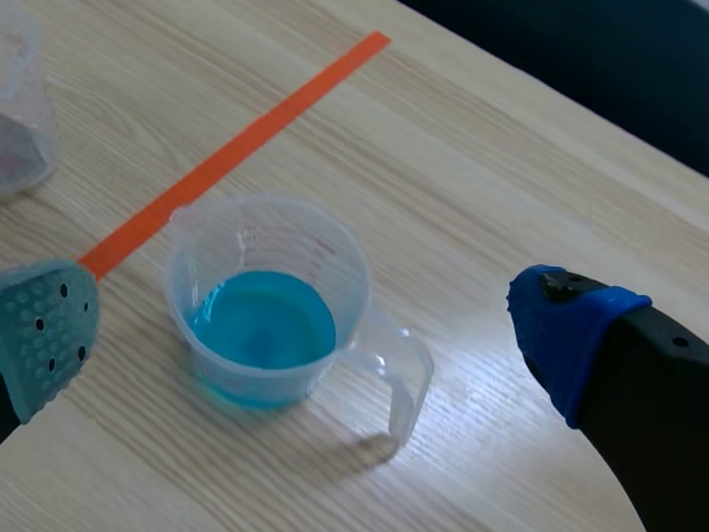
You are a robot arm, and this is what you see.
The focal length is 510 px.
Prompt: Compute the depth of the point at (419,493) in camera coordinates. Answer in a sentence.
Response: I'd say 28.1 centimetres.

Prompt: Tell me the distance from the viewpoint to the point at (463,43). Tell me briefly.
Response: Looks like 51.8 centimetres.

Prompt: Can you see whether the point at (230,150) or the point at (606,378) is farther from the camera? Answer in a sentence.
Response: The farther one is the point at (230,150).

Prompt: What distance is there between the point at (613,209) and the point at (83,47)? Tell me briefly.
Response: Estimated: 46.2 centimetres.

